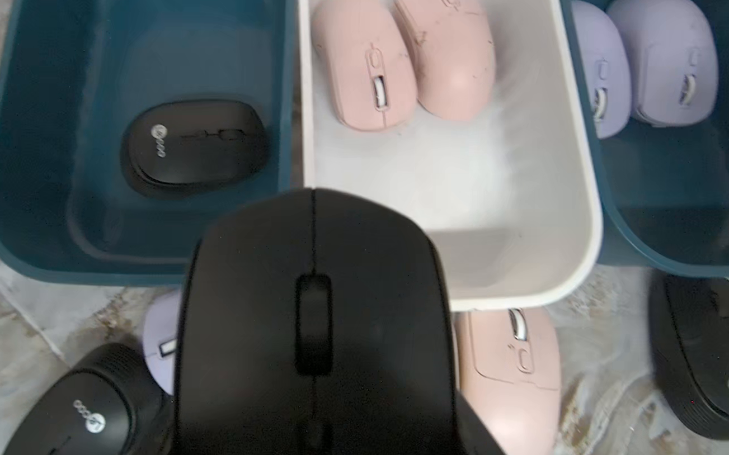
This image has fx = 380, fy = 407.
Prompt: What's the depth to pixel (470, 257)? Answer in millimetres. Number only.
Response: 278

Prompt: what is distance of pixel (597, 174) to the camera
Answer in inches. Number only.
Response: 9.2

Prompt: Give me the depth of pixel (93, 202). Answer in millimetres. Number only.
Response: 226

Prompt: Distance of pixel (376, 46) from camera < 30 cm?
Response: Yes.

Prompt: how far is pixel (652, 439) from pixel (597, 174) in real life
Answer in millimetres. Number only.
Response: 175

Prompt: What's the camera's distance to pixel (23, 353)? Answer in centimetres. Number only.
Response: 21.1

